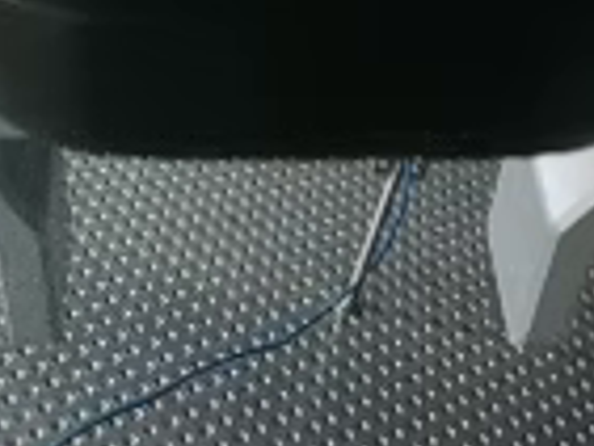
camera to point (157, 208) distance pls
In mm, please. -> Around 856 mm.
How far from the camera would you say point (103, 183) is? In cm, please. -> Around 86.3 cm.
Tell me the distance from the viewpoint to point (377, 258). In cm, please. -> Around 86.7 cm.
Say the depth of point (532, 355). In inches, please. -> Around 32.5 in.
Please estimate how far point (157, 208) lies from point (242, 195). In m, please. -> Around 0.066 m.
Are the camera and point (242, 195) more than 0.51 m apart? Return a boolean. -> True
